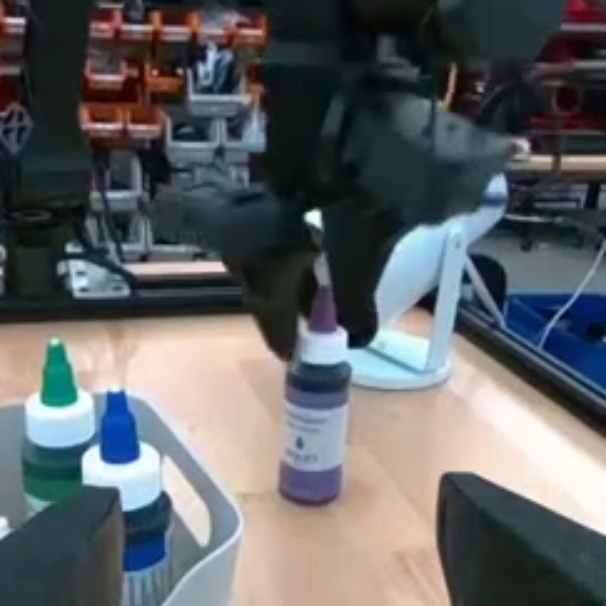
Input: 0.7 in of clearance, enough for the purple-capped bottle? Yes or no?
Output: no
Input: How long is the purple-capped bottle please in inches? Tell me briefly.
Output: Maybe 4.6 in.
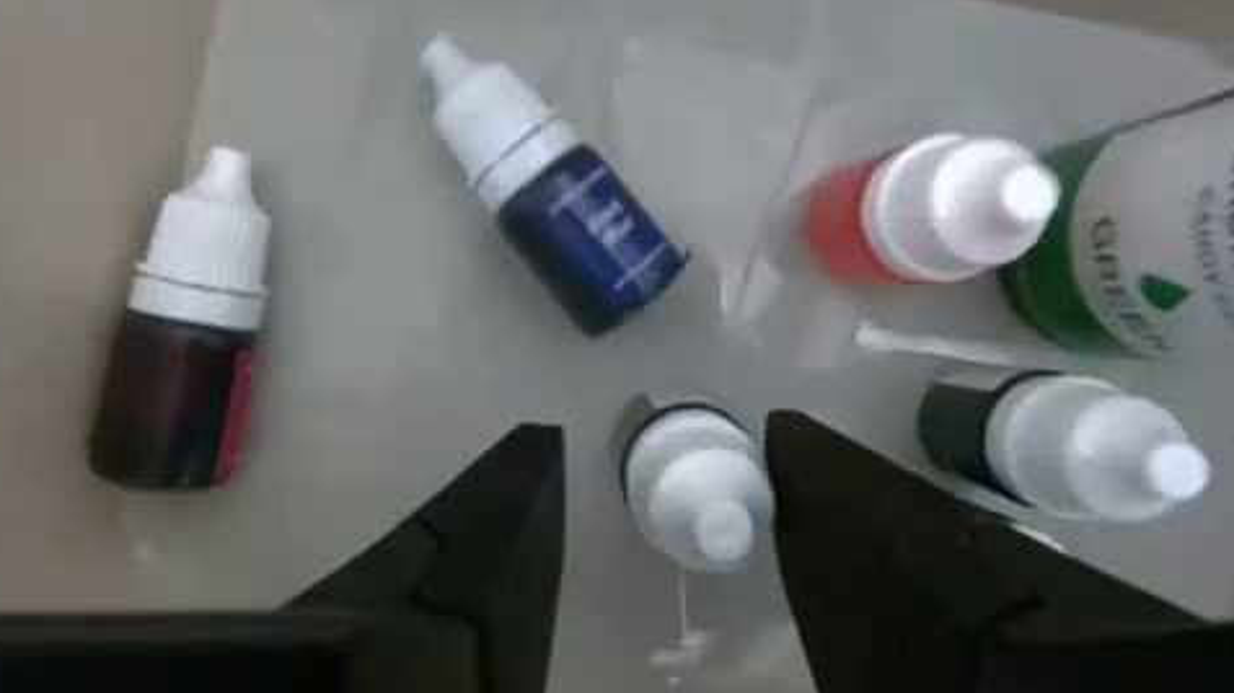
Input: How long is the small dark food coloring bottle near (164, 440) please in inches? Tell me briefly.
Output: Maybe 1.9 in.
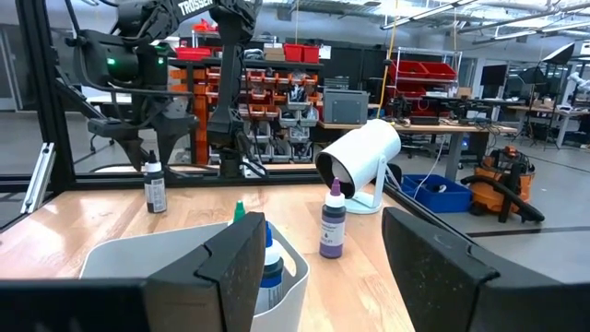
Input: How long is the white cylinder please in inches? Tell me briefly.
Output: Maybe 6.9 in.
